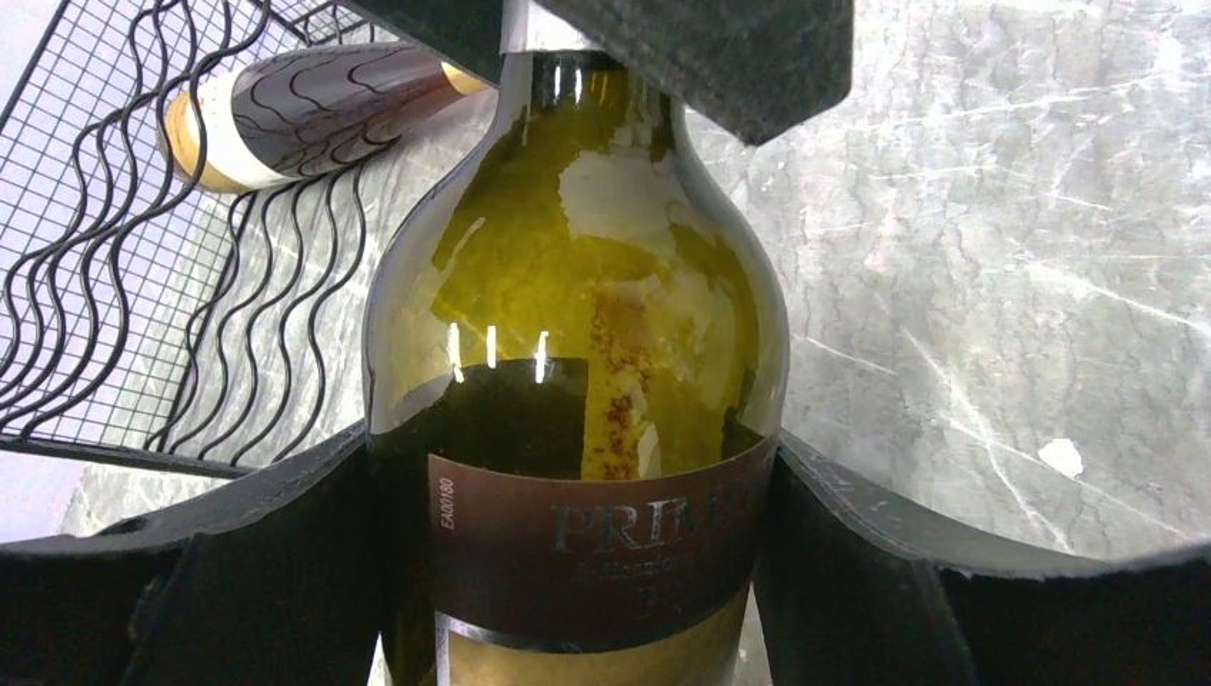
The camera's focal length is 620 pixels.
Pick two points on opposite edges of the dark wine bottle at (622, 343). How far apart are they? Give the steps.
Physical size ~ 6.7 cm
Endpoints: (364, 343), (787, 343)
Size in pixels = 787 - 364 = 423 px
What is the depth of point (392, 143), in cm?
38.8
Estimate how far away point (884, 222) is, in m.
0.22
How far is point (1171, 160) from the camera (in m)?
0.18
